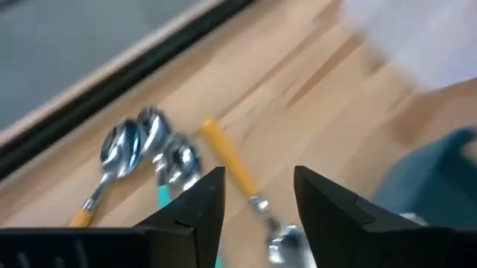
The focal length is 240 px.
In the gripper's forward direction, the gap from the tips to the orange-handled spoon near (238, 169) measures 13.7 cm.
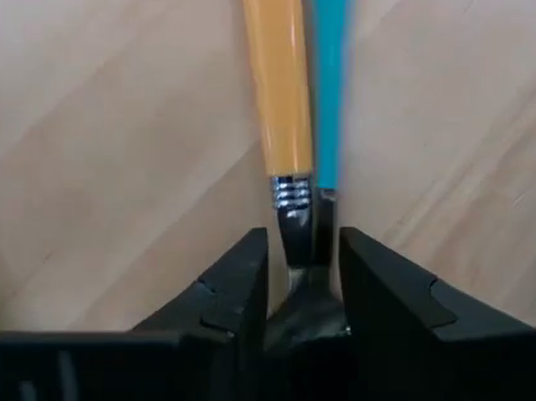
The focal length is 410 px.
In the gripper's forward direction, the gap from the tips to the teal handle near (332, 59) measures 1.7 cm.
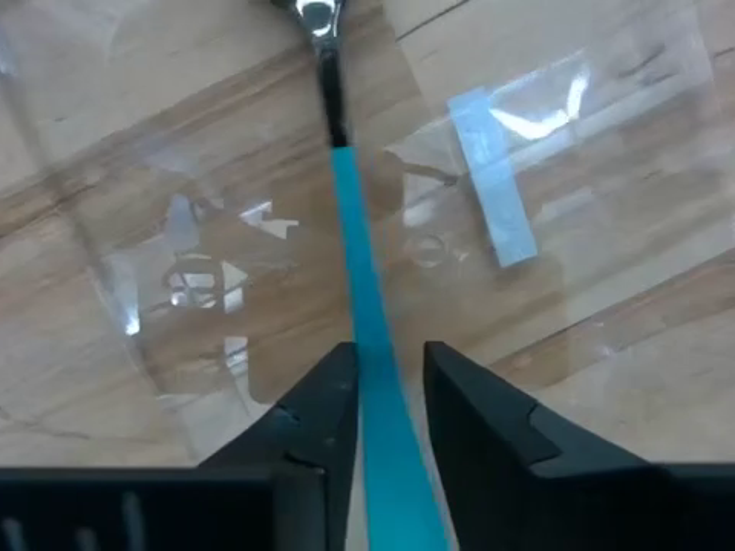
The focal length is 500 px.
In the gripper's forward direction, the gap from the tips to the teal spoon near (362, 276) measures 1.1 cm.
